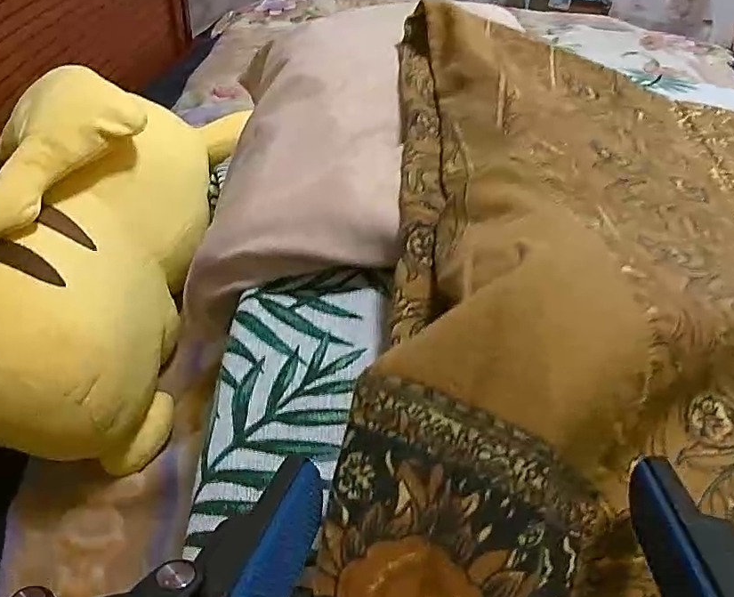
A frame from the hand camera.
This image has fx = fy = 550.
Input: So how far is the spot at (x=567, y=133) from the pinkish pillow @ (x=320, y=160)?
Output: ~10 centimeters
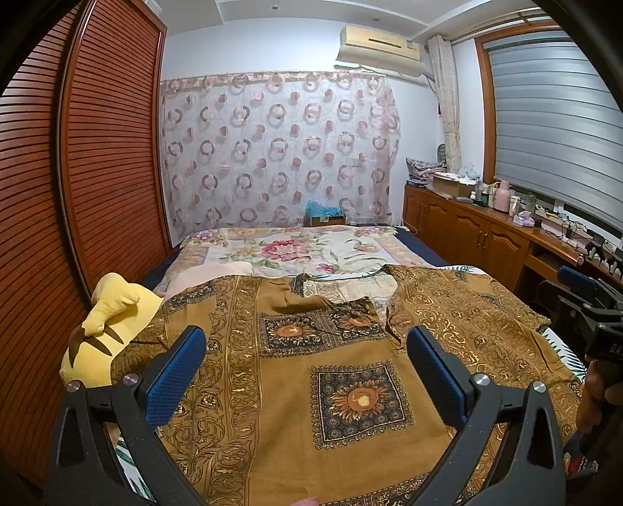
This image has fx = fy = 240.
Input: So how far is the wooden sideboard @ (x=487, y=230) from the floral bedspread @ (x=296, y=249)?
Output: ~126 centimeters
